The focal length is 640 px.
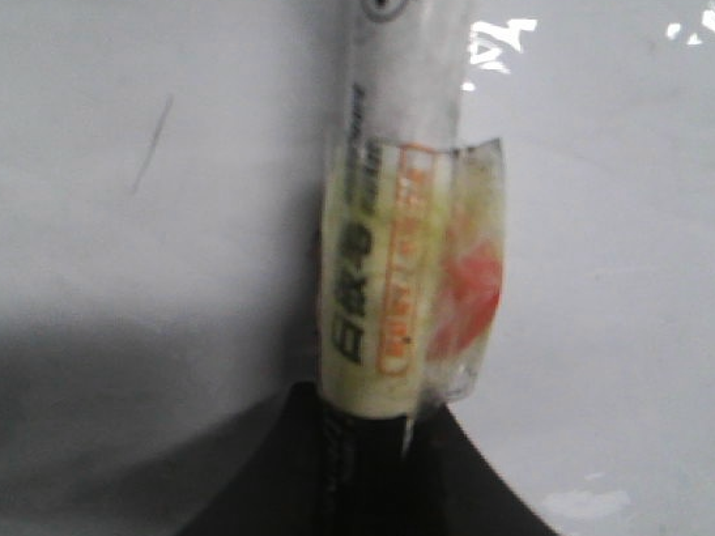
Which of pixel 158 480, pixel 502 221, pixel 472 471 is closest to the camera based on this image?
pixel 472 471

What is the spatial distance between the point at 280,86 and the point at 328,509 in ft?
0.222

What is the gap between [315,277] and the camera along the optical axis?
120 mm

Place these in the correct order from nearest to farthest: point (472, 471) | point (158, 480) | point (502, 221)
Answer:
point (472, 471)
point (502, 221)
point (158, 480)

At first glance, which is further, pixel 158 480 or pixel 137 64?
pixel 158 480

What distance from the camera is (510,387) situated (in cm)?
13.7

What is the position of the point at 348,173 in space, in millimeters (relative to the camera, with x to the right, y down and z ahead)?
(-1, -13, 85)

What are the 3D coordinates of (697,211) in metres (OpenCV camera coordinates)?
(0.067, -0.011, 0.127)

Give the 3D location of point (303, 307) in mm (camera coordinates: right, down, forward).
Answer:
(-10, 8, 122)

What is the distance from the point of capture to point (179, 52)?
4.02 inches

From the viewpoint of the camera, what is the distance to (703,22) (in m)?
0.112

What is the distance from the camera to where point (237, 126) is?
10.8 centimetres

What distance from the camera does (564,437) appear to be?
0.475ft

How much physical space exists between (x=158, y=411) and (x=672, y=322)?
0.106m

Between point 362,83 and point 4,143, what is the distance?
0.201 ft

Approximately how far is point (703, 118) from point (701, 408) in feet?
0.220

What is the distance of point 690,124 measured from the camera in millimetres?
120

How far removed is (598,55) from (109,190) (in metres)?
0.087

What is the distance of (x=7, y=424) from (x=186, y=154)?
6.2 cm

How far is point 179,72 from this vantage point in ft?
0.339

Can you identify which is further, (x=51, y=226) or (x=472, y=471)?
(x=51, y=226)

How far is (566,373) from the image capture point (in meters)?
0.138

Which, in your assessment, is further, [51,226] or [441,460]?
[51,226]
